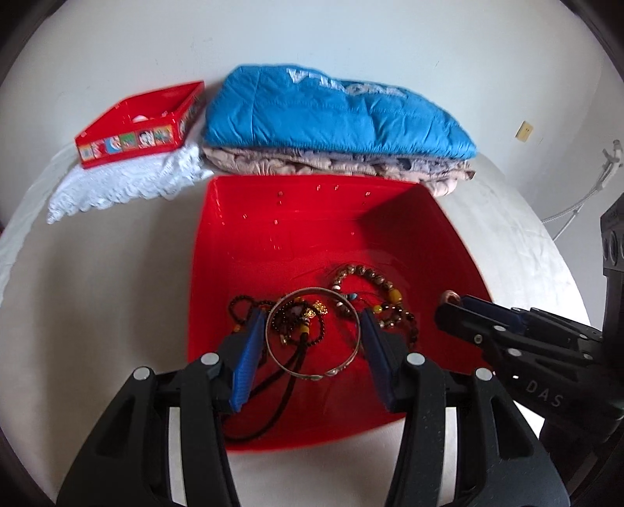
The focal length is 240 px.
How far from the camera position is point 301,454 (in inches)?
5.57

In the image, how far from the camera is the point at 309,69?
0.36 metres

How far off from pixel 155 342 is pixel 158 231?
13.7 cm

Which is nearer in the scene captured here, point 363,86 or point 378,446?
point 378,446

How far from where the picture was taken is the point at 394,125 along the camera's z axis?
31.2 centimetres

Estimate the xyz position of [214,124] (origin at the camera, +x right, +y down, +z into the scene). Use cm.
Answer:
(-13.4, -18.0, 27.0)

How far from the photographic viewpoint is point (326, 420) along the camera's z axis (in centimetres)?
16.2

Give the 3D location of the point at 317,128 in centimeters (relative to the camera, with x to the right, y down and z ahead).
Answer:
(0.6, -17.6, 29.7)

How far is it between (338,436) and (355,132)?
35.0 centimetres

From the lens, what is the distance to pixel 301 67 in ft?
1.17

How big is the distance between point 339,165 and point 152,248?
276 mm

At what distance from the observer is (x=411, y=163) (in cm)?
34.0

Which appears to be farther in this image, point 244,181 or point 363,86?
point 363,86

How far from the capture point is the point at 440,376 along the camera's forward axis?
0.216 feet

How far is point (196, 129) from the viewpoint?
12.96 inches

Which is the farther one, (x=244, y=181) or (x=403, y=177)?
(x=403, y=177)

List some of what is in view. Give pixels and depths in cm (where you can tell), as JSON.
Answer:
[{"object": "folded patterned blanket", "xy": [351, 166], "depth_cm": 33.7}, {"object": "white lace cloth", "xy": [117, 187]}, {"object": "thin silver bangle", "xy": [312, 335]}, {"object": "red box", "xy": [218, 250], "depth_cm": 23.8}, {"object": "small red tin", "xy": [140, 129], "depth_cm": 26.5}, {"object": "beaded bracelet", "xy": [367, 281]}]

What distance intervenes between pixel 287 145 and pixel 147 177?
0.691ft
